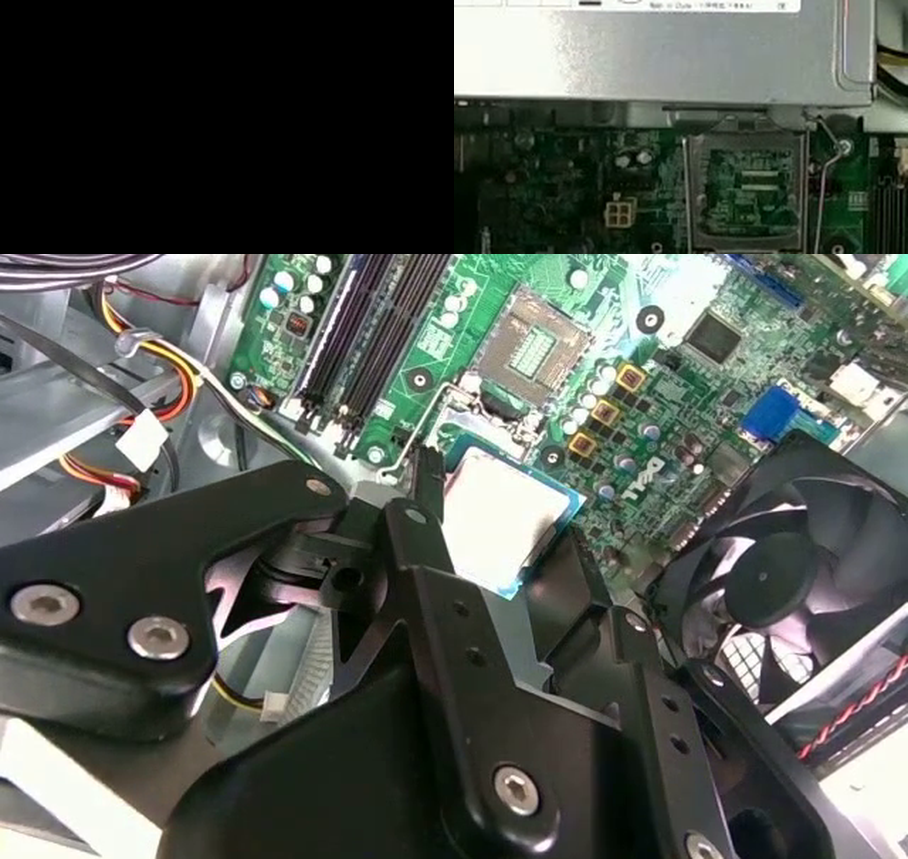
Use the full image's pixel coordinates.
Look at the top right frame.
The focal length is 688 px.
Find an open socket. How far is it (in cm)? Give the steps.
Location: (745, 206)
Edges: (689, 202), (805, 202)
Span in the image = 805 − 689 = 116 px
Actual span ≈ 4.8 cm
Depth = focal length × actual span ÷ span in the image = 688 × 4.8 ÷ 116 = 28.5 cm
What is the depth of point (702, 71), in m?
0.144
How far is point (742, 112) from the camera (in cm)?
28.7
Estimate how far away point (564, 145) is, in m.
0.285
